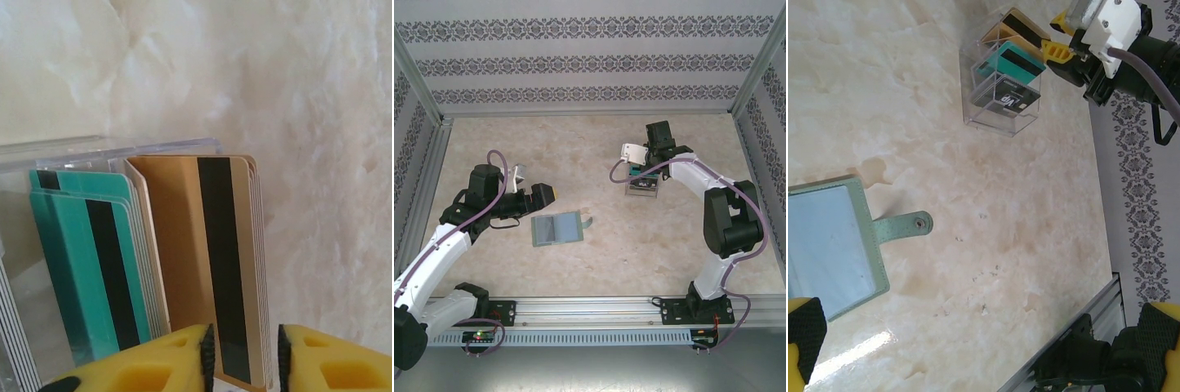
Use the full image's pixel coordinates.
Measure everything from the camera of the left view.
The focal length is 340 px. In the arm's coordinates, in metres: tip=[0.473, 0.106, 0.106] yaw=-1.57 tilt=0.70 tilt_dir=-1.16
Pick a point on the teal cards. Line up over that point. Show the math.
Teal cards: at (67, 260)
Where the gripper would land: (183, 295)
Offset right in the picture ≈ -0.032 m
Offset up in the picture ≈ 0.014 m
Picture right, in the arm's axes = (cos(yaw), sin(yaw)) = (cos(-1.57), sin(-1.57)) = (0.001, -1.000)
Picture up, in the arm's axes = (-sin(yaw), cos(yaw)) = (1.000, 0.001)
Move = offset right × picture right + offset up × picture up = -0.032 × (0.001, -1.000) + 0.014 × (1.000, 0.001) = (0.014, 0.032) m
New position = tip + move = (0.473, 0.106) + (0.014, 0.032) = (0.487, 0.138) m
Distance to move = √(0.014² + 0.032²) = 0.035 m
Lined up before moving (within 0.02 m)? 0.035 ≥ 0.02, so no
